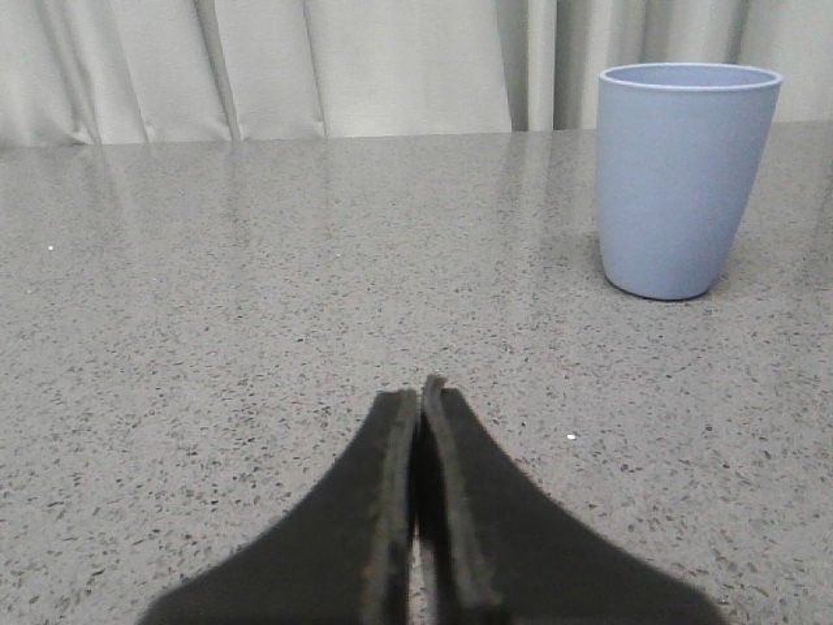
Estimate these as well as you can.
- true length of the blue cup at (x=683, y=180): 0.12 m.
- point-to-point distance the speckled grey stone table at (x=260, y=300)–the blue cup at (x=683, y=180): 0.21 m.
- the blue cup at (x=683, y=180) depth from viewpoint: 0.28 m.
